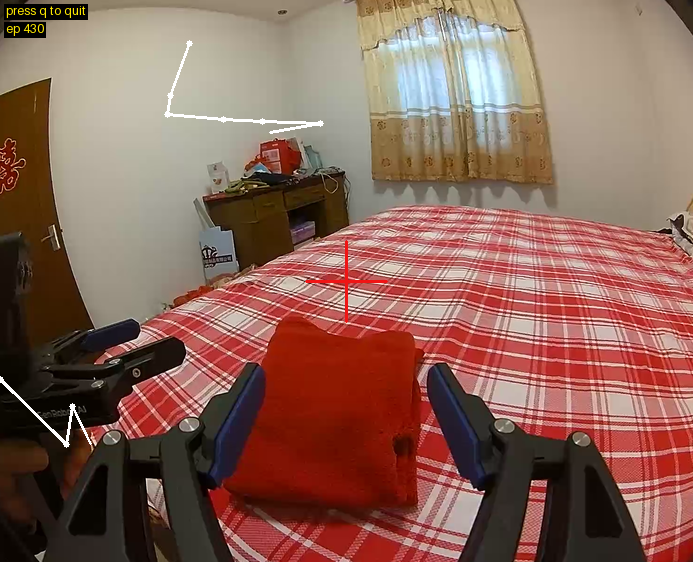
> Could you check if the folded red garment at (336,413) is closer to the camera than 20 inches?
yes
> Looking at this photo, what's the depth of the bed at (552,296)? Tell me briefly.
It's roughly 18.1 inches from the lens.
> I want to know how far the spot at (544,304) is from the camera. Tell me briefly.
It's roughly 17.3 inches from the lens.
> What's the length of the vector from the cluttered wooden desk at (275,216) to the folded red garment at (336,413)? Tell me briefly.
Roughly 77.6 inches in a straight line.
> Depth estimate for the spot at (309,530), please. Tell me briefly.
It's roughly 6.5 inches from the lens.
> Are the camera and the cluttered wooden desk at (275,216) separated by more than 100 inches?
no
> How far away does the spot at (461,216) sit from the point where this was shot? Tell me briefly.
Close to 45.1 inches.
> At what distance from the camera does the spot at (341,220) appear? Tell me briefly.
Close to 108.3 inches.
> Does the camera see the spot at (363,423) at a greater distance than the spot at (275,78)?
no
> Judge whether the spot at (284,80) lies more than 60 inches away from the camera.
yes
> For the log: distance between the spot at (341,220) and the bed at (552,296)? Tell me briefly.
Best guess: 95.0 inches.
